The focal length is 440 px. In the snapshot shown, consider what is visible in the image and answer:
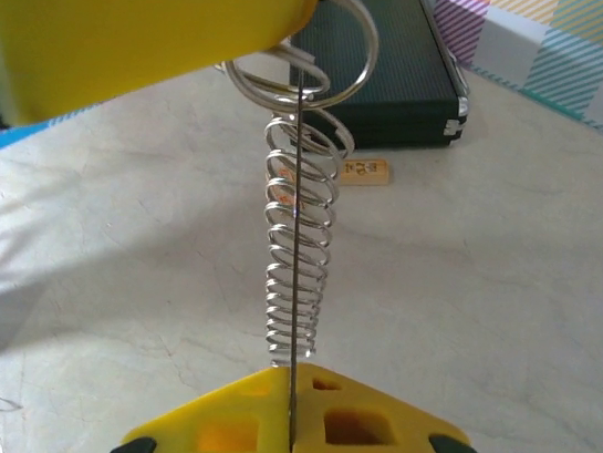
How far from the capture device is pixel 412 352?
1.251ft

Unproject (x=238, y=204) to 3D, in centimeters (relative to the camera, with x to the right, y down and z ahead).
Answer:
(-7.3, -2.5, 50.0)

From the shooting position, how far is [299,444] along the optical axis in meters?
0.062

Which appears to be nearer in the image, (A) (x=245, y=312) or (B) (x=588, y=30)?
(A) (x=245, y=312)

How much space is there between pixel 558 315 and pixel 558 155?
0.724 ft

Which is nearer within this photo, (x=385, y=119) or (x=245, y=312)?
(x=245, y=312)

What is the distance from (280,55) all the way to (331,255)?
393mm

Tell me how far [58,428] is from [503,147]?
554mm

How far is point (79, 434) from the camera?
0.348 m

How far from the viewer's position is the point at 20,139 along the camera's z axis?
64.2 cm

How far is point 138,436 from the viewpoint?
0.209ft

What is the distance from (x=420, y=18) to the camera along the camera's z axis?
2.020 ft

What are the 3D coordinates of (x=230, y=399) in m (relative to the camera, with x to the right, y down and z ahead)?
(-0.012, 0.030, 0.075)

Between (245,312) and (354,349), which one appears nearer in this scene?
(354,349)

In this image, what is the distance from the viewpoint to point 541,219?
1.530ft

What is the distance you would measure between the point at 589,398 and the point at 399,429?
1.222ft

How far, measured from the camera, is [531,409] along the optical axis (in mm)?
348

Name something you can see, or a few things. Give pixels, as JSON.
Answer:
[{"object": "ring", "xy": [341, 37]}, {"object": "key", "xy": [294, 197]}]
